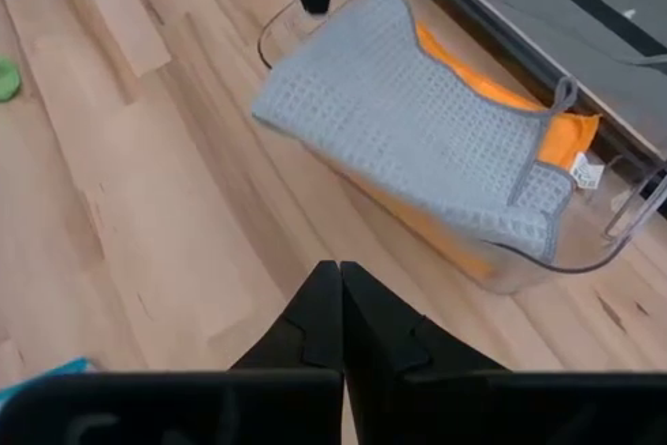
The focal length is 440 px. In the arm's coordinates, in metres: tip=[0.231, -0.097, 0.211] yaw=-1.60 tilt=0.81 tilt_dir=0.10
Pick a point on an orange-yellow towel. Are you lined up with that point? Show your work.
Orange-yellow towel: at (490, 91)
Where the gripper would land if lowered vertically: (356, 363)
Offset right in the image ~ 0.125 m
Offset up in the image ~ 0.216 m
Image right, in the arm's axes = (cos(yaw), sin(yaw)) = (cos(-1.60), sin(-1.60)) = (-0.029, -1.000)
Image up, in the arm's axes = (-sin(yaw), cos(yaw)) = (1.000, -0.029)
Move = offset right * image right + offset up * image up = 0.125 * (-0.029, -1.000) + 0.216 * (1.000, -0.029) = (0.212, -0.131) m
Target = tip + move = (0.231, -0.097) + (0.212, -0.131) = (0.443, -0.228) m
Length of the move = sqrt(0.212**2 + (-0.131)**2) = 0.249 m
Lined up (within 0.02 m)? 0.249 >= 0.02, so no
